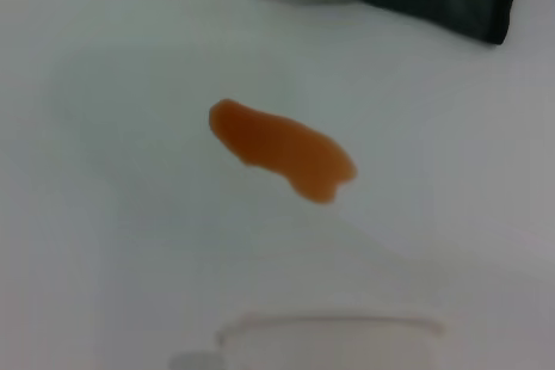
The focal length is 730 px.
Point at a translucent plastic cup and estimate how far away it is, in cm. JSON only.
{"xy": [320, 359], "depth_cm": 24.6}
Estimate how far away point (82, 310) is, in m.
0.246
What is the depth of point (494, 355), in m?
0.254
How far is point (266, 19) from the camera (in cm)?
33.4
